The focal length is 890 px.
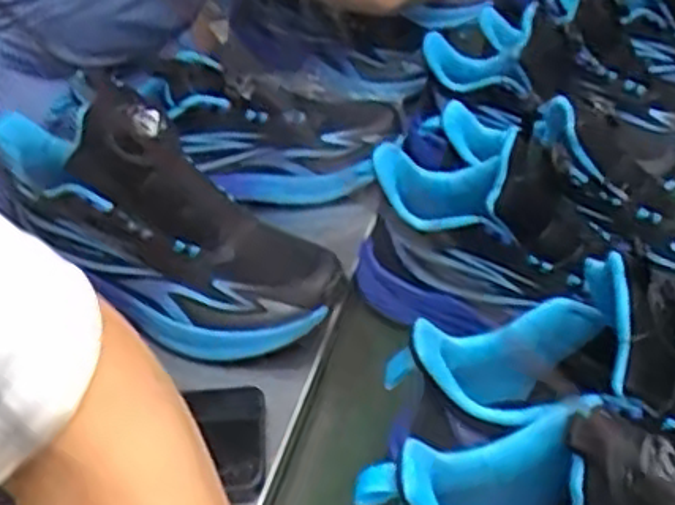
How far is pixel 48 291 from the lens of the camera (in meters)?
0.289

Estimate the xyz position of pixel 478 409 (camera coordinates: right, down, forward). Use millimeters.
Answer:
(72, 81, 459)

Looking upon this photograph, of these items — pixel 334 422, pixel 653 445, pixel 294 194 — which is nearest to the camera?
pixel 653 445

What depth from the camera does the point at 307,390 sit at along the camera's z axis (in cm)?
57.7

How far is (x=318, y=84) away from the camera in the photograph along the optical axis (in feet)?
2.665

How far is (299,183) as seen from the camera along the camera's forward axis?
71.2cm

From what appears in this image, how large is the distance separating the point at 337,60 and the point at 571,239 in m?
0.357

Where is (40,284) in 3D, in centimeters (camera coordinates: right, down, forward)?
(-9.6, 1.0, 28.9)

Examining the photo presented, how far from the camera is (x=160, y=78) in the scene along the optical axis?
651 mm

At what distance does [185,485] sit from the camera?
0.280m

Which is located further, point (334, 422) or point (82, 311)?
point (334, 422)

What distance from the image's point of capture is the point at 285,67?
86.8 cm

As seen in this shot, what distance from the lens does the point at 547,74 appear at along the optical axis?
0.750 m

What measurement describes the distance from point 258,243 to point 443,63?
27.0cm

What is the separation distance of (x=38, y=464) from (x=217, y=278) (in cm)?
29.5

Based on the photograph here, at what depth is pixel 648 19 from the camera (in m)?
0.794

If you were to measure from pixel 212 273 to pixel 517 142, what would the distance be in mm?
210

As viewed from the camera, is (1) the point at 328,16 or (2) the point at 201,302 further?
(1) the point at 328,16

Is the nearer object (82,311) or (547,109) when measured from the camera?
(82,311)

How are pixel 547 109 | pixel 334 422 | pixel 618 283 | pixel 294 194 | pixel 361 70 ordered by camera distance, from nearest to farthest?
1. pixel 618 283
2. pixel 334 422
3. pixel 547 109
4. pixel 294 194
5. pixel 361 70

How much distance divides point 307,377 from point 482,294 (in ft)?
0.418

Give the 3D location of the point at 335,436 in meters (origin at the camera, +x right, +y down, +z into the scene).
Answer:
(-0.001, 0.114, 0.555)

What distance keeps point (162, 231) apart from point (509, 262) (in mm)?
223
